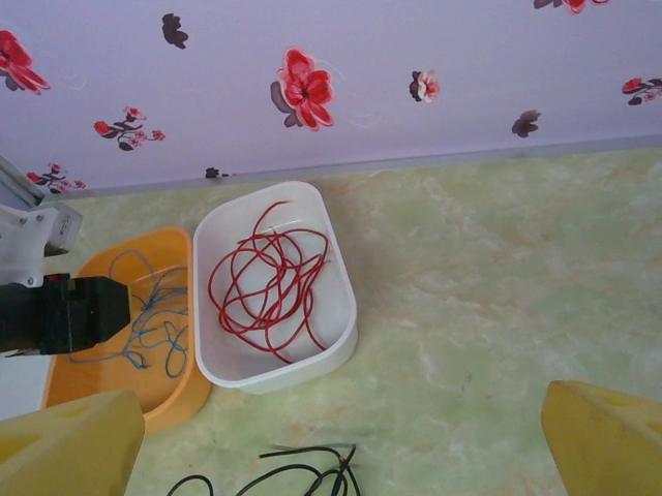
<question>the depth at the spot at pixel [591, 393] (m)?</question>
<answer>about 0.081 m</answer>
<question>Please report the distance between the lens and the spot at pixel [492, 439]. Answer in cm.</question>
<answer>about 34.1 cm</answer>
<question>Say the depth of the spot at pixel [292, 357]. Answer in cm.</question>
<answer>about 42.9 cm</answer>
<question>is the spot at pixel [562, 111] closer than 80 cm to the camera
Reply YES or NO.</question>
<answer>YES</answer>
